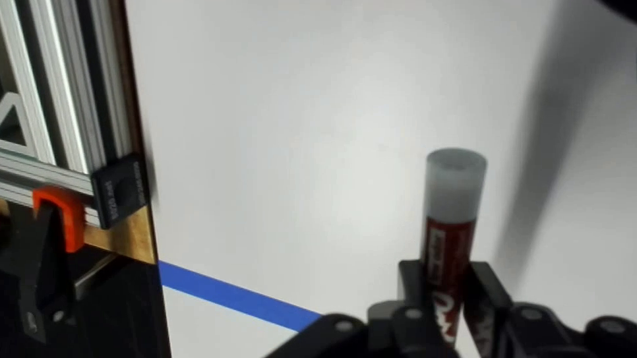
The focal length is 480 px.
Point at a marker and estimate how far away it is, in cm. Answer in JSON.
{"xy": [451, 240], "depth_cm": 15.4}
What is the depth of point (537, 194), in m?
0.239
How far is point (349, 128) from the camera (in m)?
0.252
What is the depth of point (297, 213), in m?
0.291
